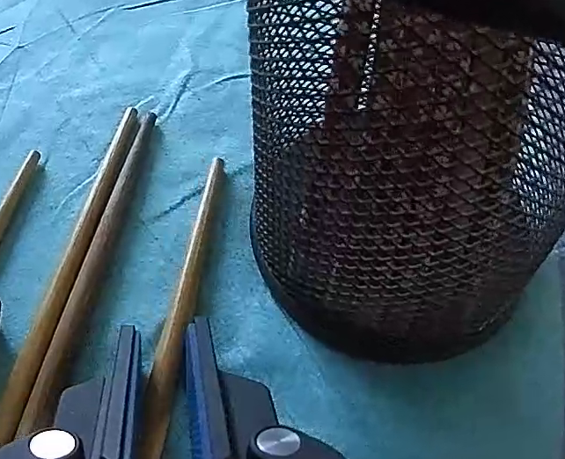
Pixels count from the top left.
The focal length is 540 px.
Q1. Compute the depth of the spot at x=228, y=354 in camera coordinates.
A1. Approximately 12.8 centimeters

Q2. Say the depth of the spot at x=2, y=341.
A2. Approximately 12.4 centimeters

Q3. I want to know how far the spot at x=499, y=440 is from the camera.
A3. Approximately 11.6 centimeters

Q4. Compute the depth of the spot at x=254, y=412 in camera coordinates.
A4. Approximately 9.3 centimeters

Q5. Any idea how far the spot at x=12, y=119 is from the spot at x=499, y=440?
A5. Approximately 18.4 centimeters

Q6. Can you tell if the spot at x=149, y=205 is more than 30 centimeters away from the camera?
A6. No

